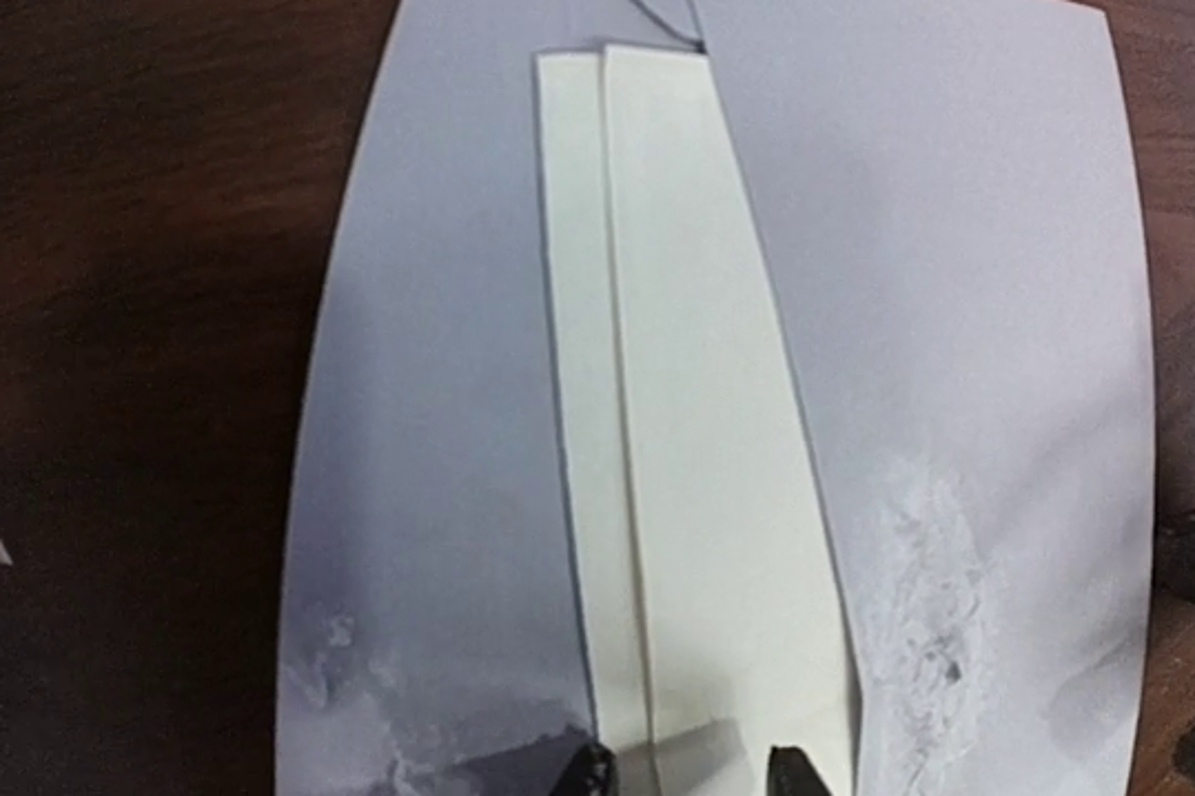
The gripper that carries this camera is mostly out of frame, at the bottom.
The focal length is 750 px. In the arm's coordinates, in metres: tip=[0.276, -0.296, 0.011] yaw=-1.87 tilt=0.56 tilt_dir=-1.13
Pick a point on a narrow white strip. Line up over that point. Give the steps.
Narrow white strip: at (746, 648)
Where the gripper would land: (679, 766)
Gap right in the image ≈ 0.010 m
Gap up in the image ≈ 0.017 m
Image right, in the arm's axes = (cos(yaw), sin(yaw)) = (cos(-1.87), sin(-1.87)) = (-0.295, -0.956)
Image up, in the arm's axes = (-sin(yaw), cos(yaw)) = (0.956, -0.295)
Move = gap right × image right + gap up × image up = 0.010 × (-0.295, -0.956) + 0.017 × (0.956, -0.295) = (0.013, -0.015) m
New position = tip + move = (0.276, -0.296) + (0.013, -0.015) = (0.289, -0.311) m
Distance to move = √(0.013² + (-0.015)²) = 0.01985 m
Lined up to begin with (within 0.02 m)? 0.01985 < 0.02, so yes
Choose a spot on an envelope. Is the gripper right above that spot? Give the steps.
Envelope: at (927, 127)
Where the gripper would land: (679, 766)
Gap right in the image ≈ 0.040 m
Gap up in the image ≈ 0.093 m
Image right, in the arm's axes = (cos(yaw), sin(yaw)) = (cos(-1.87), sin(-1.87)) = (-0.295, -0.956)
Image up, in the arm's axes = (-sin(yaw), cos(yaw)) = (0.956, -0.295)
Move = gap right × image right + gap up × image up = 0.040 × (-0.295, -0.956) + 0.093 × (0.956, -0.295) = (0.077, -0.066) m
New position = tip + move = (0.276, -0.296) + (0.077, -0.066) = (0.353, -0.362) m
Distance to move = √(0.077² + (-0.066)²) = 0.101 m
Lined up (within 0.02 m)? 0.101 ≥ 0.02, so no
